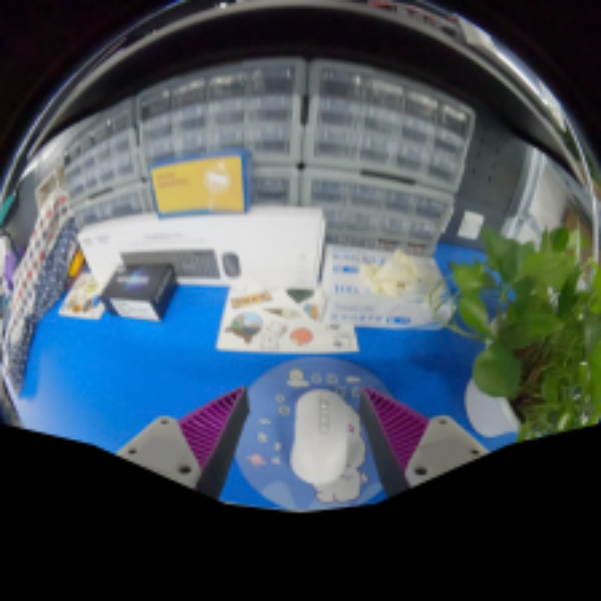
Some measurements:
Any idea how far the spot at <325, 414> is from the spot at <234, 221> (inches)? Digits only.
11.2
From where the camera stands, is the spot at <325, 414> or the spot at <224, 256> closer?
spot at <325, 414>
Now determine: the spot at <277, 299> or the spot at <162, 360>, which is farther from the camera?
spot at <277, 299>
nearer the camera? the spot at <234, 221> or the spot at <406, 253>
spot at <234, 221>
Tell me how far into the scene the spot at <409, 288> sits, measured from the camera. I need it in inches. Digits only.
13.1
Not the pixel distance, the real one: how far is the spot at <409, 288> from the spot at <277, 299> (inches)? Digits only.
8.4
